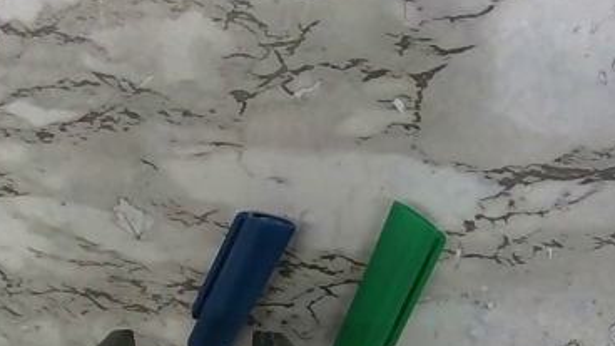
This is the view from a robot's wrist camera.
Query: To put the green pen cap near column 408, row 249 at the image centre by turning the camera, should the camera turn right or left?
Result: right
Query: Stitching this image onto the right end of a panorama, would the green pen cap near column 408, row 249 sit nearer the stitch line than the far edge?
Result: no
